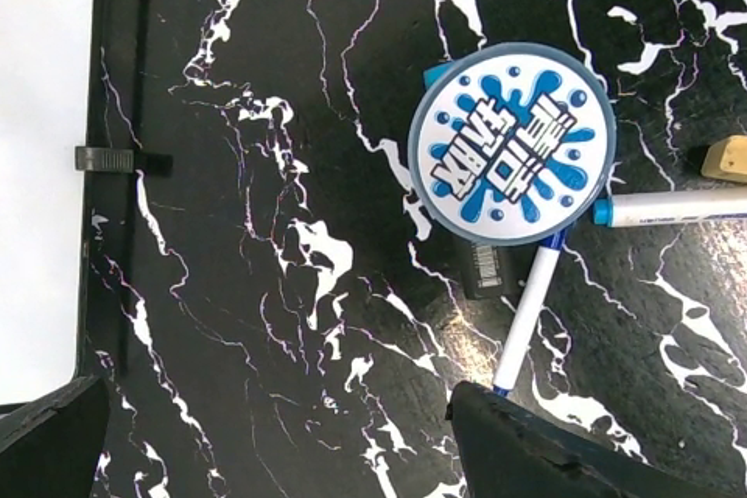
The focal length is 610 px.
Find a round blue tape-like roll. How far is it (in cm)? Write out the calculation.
Position in the image: (514, 128)
Edges: (410, 144), (613, 144)
Size in the image = 613 − 410 = 203 px
Real size ≈ 6.3 cm
Depth = focal length × real size / size in the image = 610 × 6.3 / 203 = 18.9 cm
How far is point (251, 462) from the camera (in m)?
0.35
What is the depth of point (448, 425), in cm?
30.1
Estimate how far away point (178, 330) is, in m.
0.36
